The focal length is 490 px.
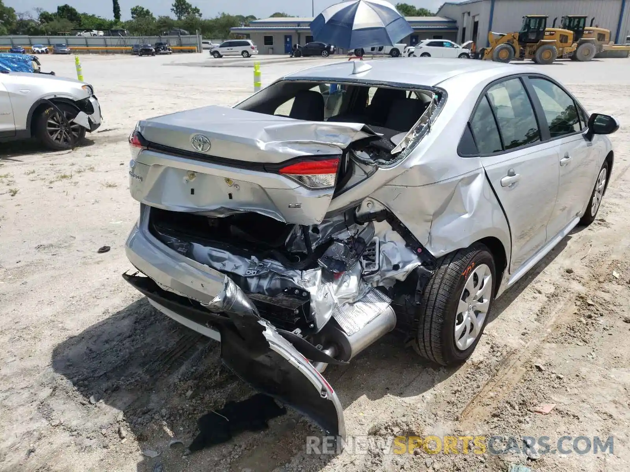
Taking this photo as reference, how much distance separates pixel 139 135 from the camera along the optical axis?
2.84m

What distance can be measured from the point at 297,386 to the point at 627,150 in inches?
330

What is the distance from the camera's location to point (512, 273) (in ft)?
11.3

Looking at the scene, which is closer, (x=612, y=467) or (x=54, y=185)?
(x=612, y=467)

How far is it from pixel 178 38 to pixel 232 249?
66.9 metres

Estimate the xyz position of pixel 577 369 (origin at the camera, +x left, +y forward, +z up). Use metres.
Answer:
(-1.65, 3.09, -0.84)

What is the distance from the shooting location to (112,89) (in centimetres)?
1753

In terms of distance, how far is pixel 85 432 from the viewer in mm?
2623

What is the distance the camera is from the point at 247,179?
2418 millimetres

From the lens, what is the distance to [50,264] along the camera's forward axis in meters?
4.50

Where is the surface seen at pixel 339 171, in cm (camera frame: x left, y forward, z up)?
(-13, 260, 34)

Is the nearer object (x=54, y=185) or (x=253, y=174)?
(x=253, y=174)

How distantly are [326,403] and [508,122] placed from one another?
7.45ft

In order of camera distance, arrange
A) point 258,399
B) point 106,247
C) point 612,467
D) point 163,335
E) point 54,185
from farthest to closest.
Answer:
point 54,185 → point 106,247 → point 163,335 → point 258,399 → point 612,467

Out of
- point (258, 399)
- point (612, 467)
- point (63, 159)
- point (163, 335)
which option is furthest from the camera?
point (63, 159)

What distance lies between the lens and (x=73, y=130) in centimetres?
911

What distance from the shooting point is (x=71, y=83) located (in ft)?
29.3

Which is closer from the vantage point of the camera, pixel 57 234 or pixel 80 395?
pixel 80 395

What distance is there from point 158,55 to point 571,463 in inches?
2211

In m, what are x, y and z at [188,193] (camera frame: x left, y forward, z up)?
(0.69, 2.68, 0.23)

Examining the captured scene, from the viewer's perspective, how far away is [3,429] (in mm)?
2633

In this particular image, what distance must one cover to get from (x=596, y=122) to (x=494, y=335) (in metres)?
2.20

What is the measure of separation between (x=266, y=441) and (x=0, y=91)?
26.5ft
